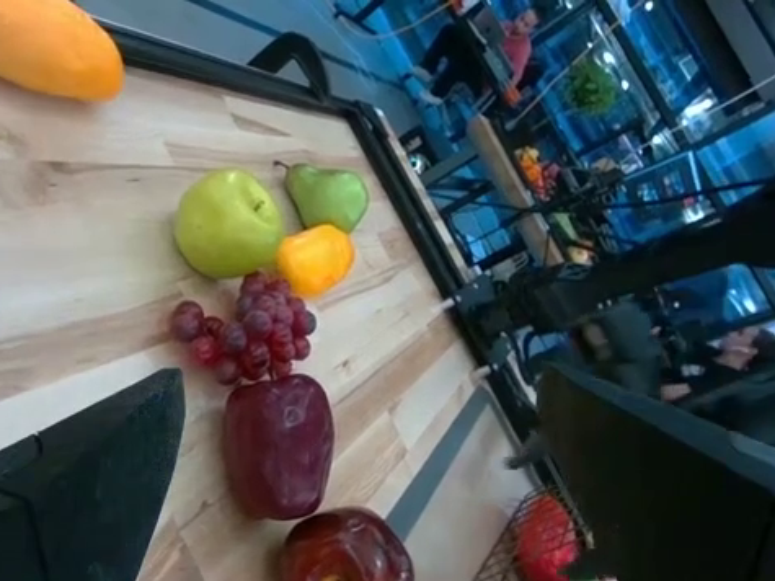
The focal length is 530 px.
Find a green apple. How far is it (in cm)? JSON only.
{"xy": [227, 221], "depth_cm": 35.8}
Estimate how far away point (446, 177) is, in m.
2.27
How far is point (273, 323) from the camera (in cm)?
34.7
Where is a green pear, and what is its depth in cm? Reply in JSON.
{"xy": [328, 190], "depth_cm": 51.4}
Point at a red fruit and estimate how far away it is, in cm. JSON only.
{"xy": [302, 348], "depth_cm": 37.4}
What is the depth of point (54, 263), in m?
0.30
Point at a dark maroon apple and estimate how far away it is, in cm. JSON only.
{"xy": [278, 443], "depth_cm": 29.9}
